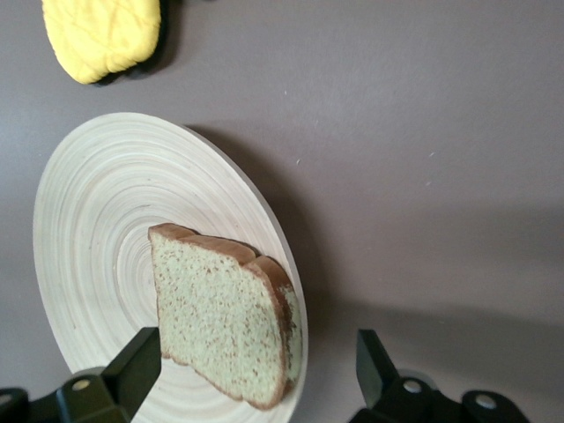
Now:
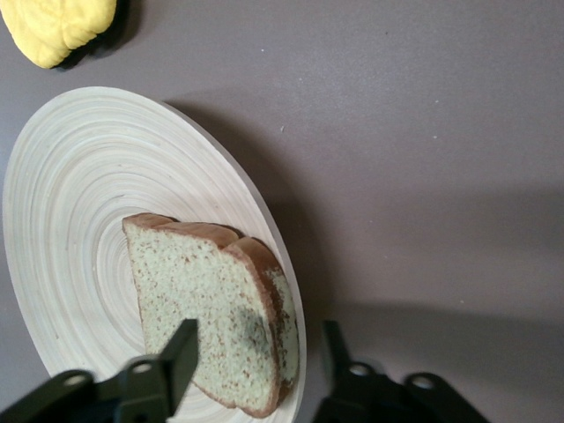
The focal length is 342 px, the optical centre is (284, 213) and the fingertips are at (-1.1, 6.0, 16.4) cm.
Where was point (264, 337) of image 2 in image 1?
[274, 342]
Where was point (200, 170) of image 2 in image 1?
[225, 194]
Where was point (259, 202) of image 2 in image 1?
[276, 227]
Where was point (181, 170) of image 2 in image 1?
[207, 191]
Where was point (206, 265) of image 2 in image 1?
[227, 277]
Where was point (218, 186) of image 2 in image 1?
[240, 209]
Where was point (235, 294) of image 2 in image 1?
[251, 305]
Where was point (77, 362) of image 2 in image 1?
[91, 352]
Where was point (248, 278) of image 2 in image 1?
[264, 293]
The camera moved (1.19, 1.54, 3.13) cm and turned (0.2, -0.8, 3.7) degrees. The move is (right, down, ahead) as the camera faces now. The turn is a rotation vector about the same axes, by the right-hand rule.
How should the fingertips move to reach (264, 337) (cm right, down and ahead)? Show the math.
Match in image 1: (274, 342)
Lens distortion: small
Without the rotation = (274, 342) rotated by (-0.2, 0.8, -3.7) degrees = (287, 344)
Disparity in x = 287 − 264 = 23 px
Pixels from centre = 287 − 284 = 3 px
Depth = (focal length × move right − pixels from centre × move ahead) / disparity = (342 × 1.19 − 3 × 3.13) / 23 = (406.98 − 9.39) / 23 = 397.59 / 23 = 17.3 cm
Right of the camera = (x − centre x) × depth / focal length = (264 − 284) × 17.3 / 342 = -1.0 cm
Down from the camera = (y − centre y) × depth / focal length = (337 − 213) × 17.3 / 342 = 6.3 cm
Offset = (right, down, depth) − fingertips = (-1.0, 6.3, 17.3) − (-1.1, 6.0, 16.4) = (0.1, 0.3, 0.9) cm
If I closed now, would that point be between the fingertips? maybe
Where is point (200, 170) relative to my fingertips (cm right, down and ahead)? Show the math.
Match in image 1: (225, 194)
Lens distortion: small
Without the rotation = (225, 194) rotated by (-0.2, 0.8, -3.7) degrees = (229, 199)
Disparity in x = 229 − 200 = 29 px
Pixels from centre = 229 − 284 = -55 px
Depth = (focal length × move right − pixels from centre × move ahead) / disparity = (342 × 1.19 − (-55) × 3.13) / 29 = (406.98 − (-172.15)) / 29 = 579.13 / 29 = 20.0 cm
Right of the camera = (x − centre x) × depth / focal length = (200 − 284) × 20.0 / 342 = -4.9 cm
Down from the camera = (y − centre y) × depth / focal length = (170 − 213) × 20.0 / 342 = -2.5 cm
Offset = (right, down, depth) − fingertips = (-4.9, -2.5, 20.0) − (-1.1, 6.0, 16.4) = (-3.8, -8.5, 3.6) cm
If I closed now, would that point be between the fingertips? no
